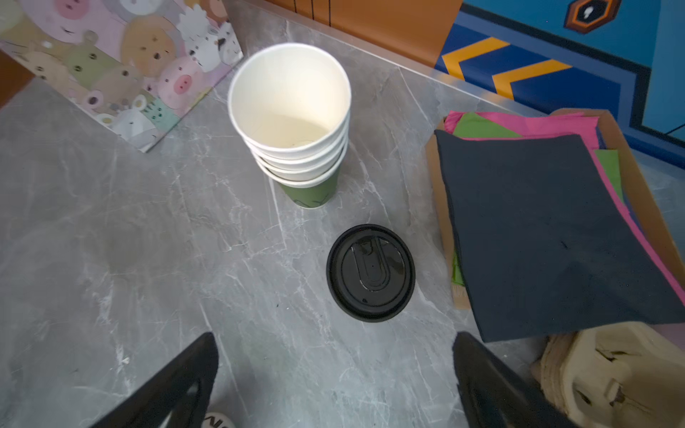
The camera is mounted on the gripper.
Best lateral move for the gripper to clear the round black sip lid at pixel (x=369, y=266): left.
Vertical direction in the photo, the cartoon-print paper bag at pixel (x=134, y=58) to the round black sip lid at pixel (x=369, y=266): down.
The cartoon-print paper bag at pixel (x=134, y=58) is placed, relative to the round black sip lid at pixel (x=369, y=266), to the left in this shot.
